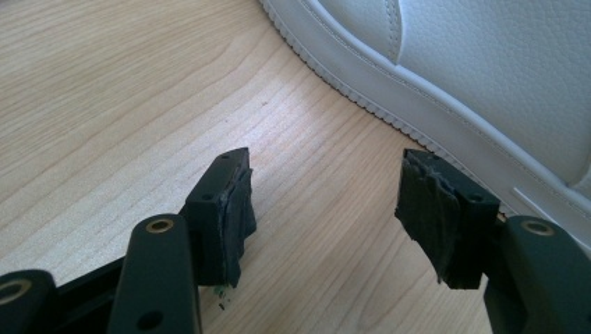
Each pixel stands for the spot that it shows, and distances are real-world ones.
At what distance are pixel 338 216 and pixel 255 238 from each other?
3.6cm

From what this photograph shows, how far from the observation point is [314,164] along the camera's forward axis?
13.5 cm

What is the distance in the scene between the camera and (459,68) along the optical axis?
0.378 ft

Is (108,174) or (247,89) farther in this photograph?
(247,89)

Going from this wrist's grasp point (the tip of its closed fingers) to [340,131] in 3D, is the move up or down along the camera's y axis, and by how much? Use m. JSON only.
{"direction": "up", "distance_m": 0.019}

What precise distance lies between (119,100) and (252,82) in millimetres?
57

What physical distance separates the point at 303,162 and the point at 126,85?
0.082 metres

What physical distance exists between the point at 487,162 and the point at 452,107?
0.031 meters

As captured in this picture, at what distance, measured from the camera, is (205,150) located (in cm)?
12.6

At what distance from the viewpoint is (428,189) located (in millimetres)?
83

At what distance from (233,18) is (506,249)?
149 millimetres

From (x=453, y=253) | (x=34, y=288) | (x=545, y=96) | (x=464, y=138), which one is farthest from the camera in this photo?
(x=464, y=138)

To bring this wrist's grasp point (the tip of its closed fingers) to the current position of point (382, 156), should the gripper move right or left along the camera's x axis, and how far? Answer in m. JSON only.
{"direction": "right", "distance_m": 0.032}

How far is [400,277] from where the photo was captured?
127 mm

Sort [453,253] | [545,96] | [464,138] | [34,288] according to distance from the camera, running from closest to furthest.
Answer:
[34,288], [453,253], [545,96], [464,138]

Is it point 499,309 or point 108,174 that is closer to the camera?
point 499,309

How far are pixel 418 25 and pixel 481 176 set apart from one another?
0.073 meters

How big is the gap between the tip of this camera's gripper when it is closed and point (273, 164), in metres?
0.027

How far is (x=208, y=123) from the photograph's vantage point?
130 millimetres

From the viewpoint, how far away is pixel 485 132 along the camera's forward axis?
0.122 meters

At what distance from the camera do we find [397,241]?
0.132 m

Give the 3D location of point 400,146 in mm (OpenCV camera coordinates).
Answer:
(52, -10, 149)

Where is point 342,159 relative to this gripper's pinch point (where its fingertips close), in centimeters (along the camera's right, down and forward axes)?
(1.2, -0.6, 2.8)

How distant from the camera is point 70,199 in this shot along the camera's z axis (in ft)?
0.356

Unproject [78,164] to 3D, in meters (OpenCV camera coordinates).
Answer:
(-0.082, -0.001, 0.113)

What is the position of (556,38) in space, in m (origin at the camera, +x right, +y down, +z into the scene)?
(0.083, -0.041, 0.096)

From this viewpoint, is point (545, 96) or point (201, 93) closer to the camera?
point (545, 96)
